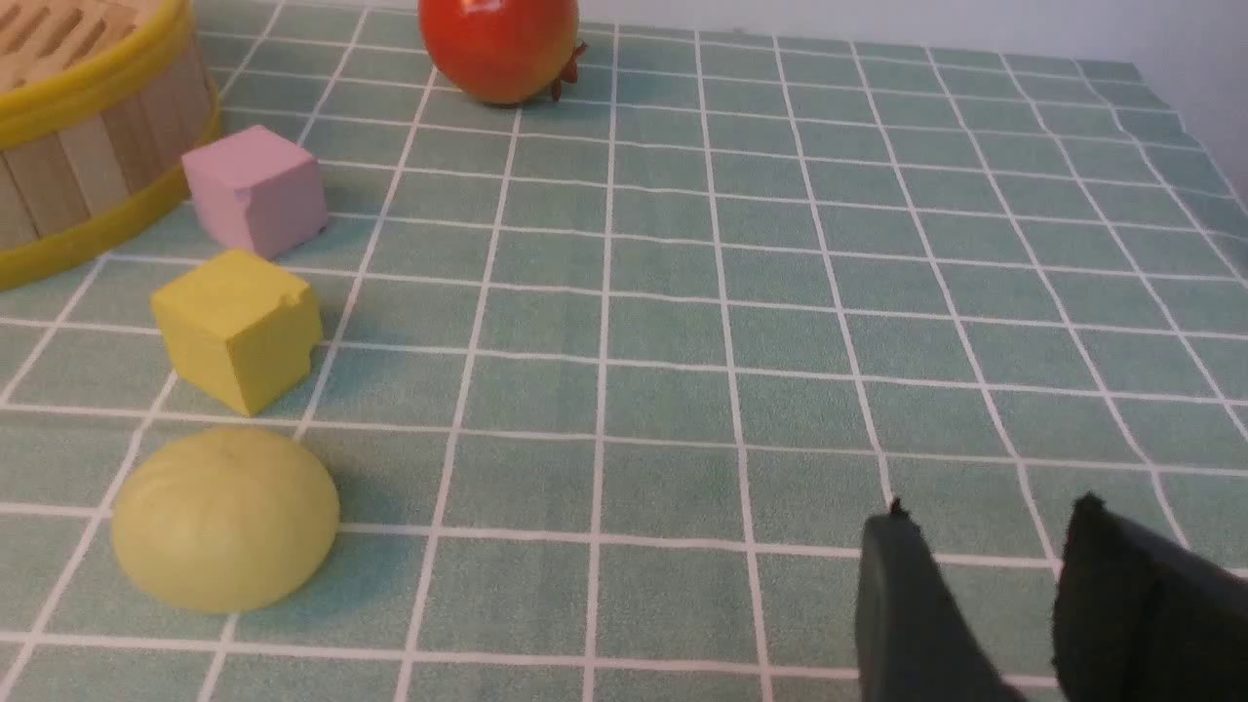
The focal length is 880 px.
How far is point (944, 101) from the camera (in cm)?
50.8
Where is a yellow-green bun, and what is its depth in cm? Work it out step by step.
Pixel: (225, 519)
Opposite edges: (226, 427), (226, 613)
Size in pixels = 613 − 427 = 186 px
True size ≈ 4.9 cm
Depth = focal length × true size ÷ size in pixels = 880 × 4.9 ÷ 186 = 23.2 cm
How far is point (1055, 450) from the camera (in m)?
0.316
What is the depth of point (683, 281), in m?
0.368
